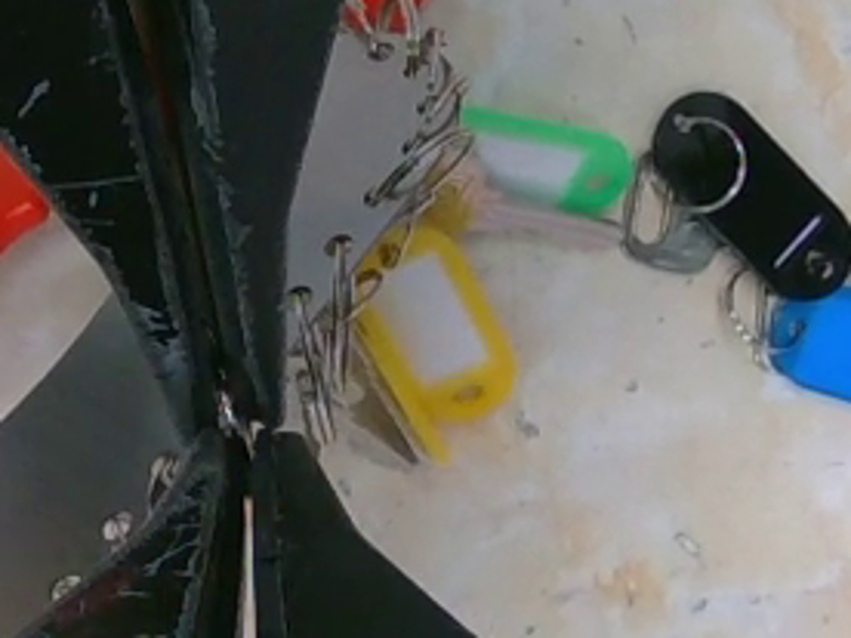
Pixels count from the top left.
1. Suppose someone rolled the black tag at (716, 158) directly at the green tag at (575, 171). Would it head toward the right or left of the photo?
left
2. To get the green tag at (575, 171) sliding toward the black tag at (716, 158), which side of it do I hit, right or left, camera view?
left
